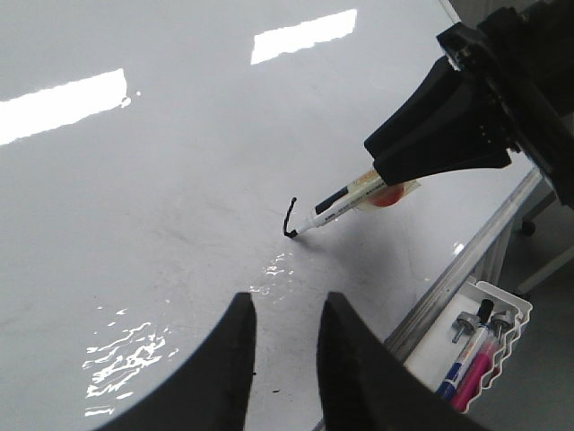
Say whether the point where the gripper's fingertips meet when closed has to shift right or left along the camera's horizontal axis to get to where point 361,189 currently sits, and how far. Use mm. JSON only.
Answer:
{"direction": "right", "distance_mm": 51}

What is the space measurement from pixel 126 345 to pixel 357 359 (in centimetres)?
19.1

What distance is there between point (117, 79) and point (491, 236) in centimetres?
39.8

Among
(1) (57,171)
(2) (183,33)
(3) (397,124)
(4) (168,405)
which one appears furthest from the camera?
(2) (183,33)

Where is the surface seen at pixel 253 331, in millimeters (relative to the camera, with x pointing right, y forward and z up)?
(-9, 119, -36)

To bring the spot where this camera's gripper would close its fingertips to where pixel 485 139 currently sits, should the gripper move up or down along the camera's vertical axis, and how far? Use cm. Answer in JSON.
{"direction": "up", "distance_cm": 6.6}

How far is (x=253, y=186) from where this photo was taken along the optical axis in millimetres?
331

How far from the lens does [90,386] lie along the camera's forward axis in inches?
9.01

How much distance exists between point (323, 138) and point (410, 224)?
11.7 centimetres

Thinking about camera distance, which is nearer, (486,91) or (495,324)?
(486,91)

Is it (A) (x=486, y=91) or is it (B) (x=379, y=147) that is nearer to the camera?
(A) (x=486, y=91)

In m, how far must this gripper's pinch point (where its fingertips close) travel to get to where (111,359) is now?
0.163

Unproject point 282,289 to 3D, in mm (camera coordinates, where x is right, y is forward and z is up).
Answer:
(-4, 313, -65)

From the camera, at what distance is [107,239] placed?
259mm

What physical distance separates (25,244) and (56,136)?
0.219 feet

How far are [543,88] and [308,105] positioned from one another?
0.203m

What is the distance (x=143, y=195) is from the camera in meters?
0.280

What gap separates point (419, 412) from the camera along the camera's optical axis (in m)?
0.067

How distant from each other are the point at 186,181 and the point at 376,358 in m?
0.235

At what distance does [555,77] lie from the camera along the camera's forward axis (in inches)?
8.93

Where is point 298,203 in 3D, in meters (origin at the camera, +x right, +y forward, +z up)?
(0.008, 0.350, -0.004)

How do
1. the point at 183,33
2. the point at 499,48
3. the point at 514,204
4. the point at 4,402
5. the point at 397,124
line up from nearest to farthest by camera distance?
the point at 4,402
the point at 499,48
the point at 397,124
the point at 183,33
the point at 514,204

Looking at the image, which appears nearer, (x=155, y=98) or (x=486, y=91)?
(x=486, y=91)

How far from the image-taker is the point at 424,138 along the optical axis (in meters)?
0.259

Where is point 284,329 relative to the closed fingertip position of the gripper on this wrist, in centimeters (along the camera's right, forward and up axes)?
(-0.2, 18.7, -5.7)

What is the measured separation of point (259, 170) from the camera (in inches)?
13.38

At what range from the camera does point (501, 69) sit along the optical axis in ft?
0.774
